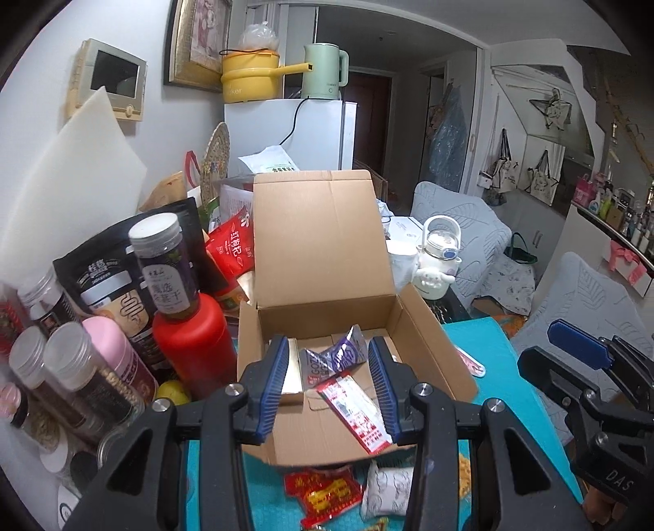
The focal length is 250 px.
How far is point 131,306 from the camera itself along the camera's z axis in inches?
10.62

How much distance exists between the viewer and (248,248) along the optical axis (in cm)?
47.3

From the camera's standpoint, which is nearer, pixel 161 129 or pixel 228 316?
pixel 228 316

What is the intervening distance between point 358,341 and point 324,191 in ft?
0.887

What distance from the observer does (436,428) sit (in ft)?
0.188

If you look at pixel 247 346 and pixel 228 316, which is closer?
pixel 247 346

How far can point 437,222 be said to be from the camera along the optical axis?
518 millimetres

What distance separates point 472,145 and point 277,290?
1.884 m

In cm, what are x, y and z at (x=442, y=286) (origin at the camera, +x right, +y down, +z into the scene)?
(25.9, 2.3, 51.8)

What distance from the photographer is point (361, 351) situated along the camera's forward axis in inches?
15.48

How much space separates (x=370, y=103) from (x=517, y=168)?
7.848 feet

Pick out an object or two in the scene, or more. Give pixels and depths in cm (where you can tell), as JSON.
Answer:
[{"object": "gold box", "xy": [292, 372]}, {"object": "open cardboard box", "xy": [424, 326], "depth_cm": 34.3}, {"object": "red bottle", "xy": [192, 338], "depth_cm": 25.3}]

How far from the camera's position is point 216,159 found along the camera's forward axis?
0.547 m

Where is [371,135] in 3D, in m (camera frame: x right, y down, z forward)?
(0.690, -2.125, 3.303)

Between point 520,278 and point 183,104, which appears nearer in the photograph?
point 183,104

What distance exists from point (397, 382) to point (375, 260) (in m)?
0.353

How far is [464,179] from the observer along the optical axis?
1.629 metres

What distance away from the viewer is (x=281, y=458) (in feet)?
0.876
